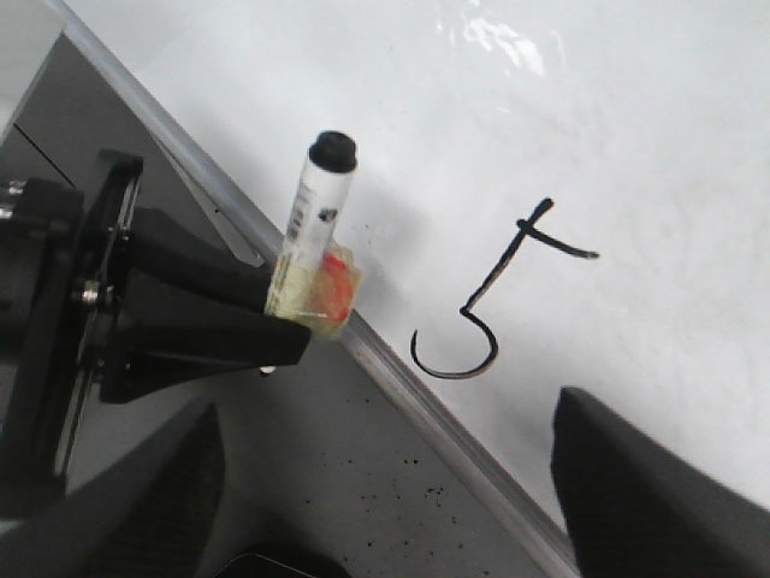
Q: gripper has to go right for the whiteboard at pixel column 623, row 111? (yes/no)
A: Yes.
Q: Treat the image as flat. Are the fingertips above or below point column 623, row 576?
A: The fingertips appear above point column 623, row 576 in the image.
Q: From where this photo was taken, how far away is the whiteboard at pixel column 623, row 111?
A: Measured from the camera, the whiteboard at pixel column 623, row 111 is 20 cm away.
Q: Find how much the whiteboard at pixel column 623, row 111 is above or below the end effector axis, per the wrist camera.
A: In the end effector frame, the vertical misalignment between the approach axis and the whiteboard at pixel column 623, row 111 is 5 cm up.
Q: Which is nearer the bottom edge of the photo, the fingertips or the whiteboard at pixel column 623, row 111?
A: The fingertips are closer to the bottom edge than the whiteboard at pixel column 623, row 111.
